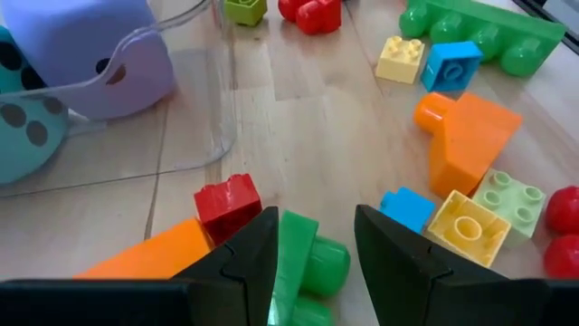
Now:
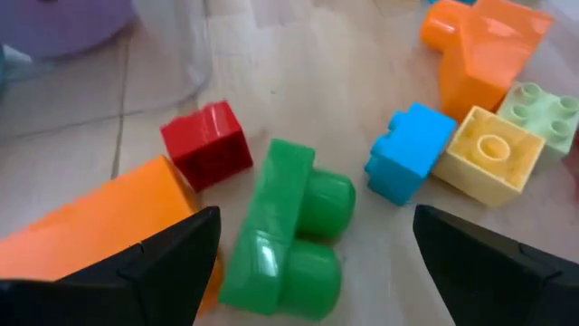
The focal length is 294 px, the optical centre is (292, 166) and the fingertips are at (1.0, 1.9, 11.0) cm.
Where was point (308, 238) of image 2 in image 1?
[311, 298]
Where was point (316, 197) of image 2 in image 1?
[317, 263]
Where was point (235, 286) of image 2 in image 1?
out of view
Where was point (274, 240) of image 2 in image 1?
[279, 298]
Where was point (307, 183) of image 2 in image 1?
[310, 250]
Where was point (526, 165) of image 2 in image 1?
[494, 245]
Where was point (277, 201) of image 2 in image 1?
[285, 265]
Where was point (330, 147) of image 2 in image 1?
[333, 214]
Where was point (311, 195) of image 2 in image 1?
[314, 260]
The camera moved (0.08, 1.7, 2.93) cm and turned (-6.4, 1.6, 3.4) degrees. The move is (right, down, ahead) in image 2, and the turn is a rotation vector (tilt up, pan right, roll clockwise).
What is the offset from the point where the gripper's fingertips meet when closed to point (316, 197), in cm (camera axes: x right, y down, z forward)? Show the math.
Match in image 1: (317, 263)
Lens distortion: small
Without the rotation = (317, 263) rotated by (6.4, -1.6, -3.4) degrees = (313, 226)
Shift in y = 226 - 197 = 29 px
Pixels from centre = 226 - 166 = 60 px
Depth = (focal length * move down - pixels from centre * move ahead) / shift = (294 * 1.7 - 60 * 2.93) / 29 = (499.8 - 175.8) / 29 = 324 / 29 = 11.2 cm
Right of the camera = (x - centre x) * depth / focal length = (316 - 292) * 11.2 / 294 = 0.9 cm
Down from the camera = (y - centre y) * depth / focal length = (197 - 166) * 11.2 / 294 = 1.2 cm
Offset = (right, down, depth) - fingertips = (0.9, 1.2, 11.2) - (1.0, 1.9, 11.0) = (-0.1, -0.7, 0.2) cm
Is that point where the fingertips would close? yes
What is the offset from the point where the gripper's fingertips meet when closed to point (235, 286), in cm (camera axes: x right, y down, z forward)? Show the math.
Match in image 1: out of view, so can't triangulate
Estimated depth ~ 9.2 cm
Right of the camera = (x - centre x) * depth / focal length = (235 - 292) * 9.2 / 294 = -1.8 cm
Down from the camera = (y - centre y) * depth / focal length = (286 - 166) * 9.2 / 294 = 3.8 cm
Offset = (right, down, depth) - fingertips = (-1.8, 3.8, 9.2) - (1.0, 1.9, 11.0) = (-2.8, 1.9, -1.8) cm
Is that point where the fingertips would close? maybe
